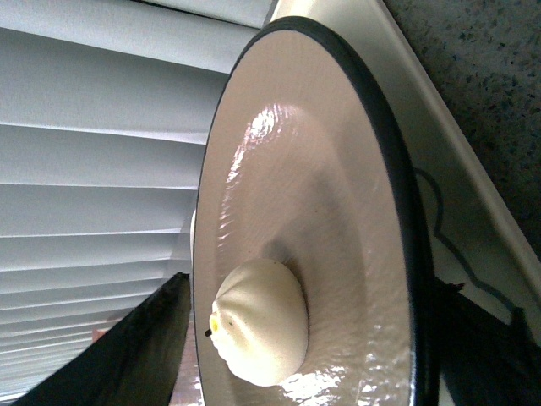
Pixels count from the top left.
Which of the spot at <82, 35> and the spot at <404, 19> is at the front, depth-wise? the spot at <404, 19>
Can you measure the spot at <404, 19> to the spot at <448, 66>, in inches? ~1.3 inches
How far back from the lens is the spot at <505, 370>, in inches? ~2.6 inches
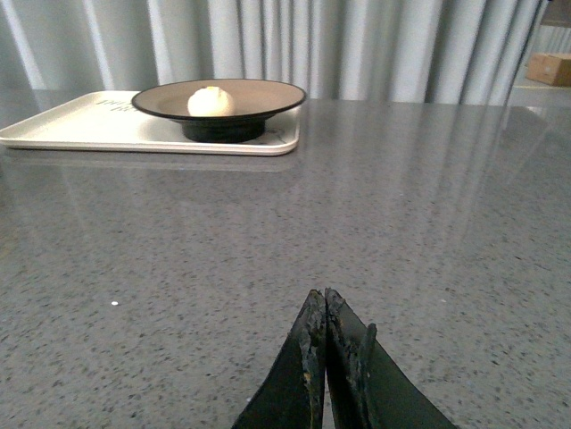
Which of the spot at <434, 395> and the spot at <522, 227> is at the front, depth-wise? the spot at <434, 395>
Can you measure the spot at <522, 227> to the spot at <53, 340>, in inches? ~13.5 inches
How far back from the lens is the spot at <277, 64>, in inches? ~25.7 inches
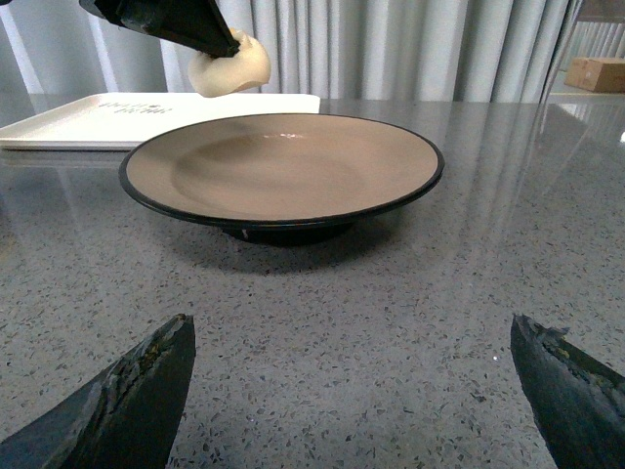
Which of the spot at <475, 336> and the spot at <176, 197> is at the front, depth-wise? the spot at <475, 336>
Can you measure the spot at <355, 393> to the spot at <475, 336>, in inches? ~2.8 inches
How far back from the lens is the spot at <355, 393>, in inches? ~6.3 inches
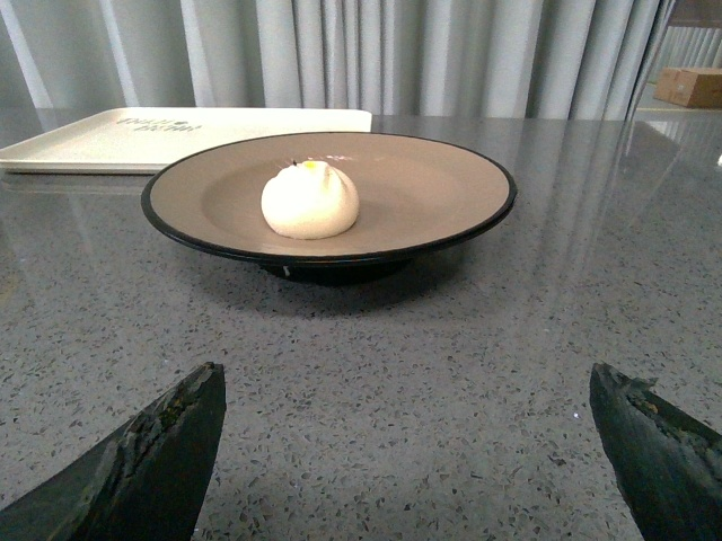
Which of the spot at <315, 18> and the spot at <486, 513> is at the front, depth-wise? the spot at <486, 513>
Can you measure the spot at <73, 453> to the spot at <32, 445>, in inches? ~0.7 inches
How far back from the lens is the spot at <32, 445>, in inches? ~6.4 inches
